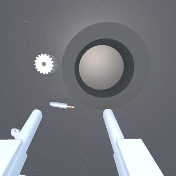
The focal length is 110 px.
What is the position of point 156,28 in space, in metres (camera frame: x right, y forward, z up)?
(0.102, 0.175, 0.091)

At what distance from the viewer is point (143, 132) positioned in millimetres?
213

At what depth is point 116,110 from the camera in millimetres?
206

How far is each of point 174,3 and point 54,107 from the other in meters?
0.251

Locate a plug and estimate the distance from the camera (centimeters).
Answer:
[60,105], 19.8 centimeters

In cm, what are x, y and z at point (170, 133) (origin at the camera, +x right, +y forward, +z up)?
(14.8, 21.1, -8.4)

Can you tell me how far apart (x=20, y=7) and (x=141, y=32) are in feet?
0.660

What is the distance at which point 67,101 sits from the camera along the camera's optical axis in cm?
20.6

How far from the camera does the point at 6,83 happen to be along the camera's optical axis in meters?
0.203

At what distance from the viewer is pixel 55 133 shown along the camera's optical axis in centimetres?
22.2

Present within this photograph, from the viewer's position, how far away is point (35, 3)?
17.1 centimetres

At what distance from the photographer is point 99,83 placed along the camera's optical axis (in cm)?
19.6

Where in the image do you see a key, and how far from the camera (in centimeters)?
(15, 132), 22.2 centimeters

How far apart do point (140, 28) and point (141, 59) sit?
6.9 centimetres

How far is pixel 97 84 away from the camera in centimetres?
19.6

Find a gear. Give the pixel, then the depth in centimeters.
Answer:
(48, 64), 16.8 centimeters

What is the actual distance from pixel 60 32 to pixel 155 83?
0.182m
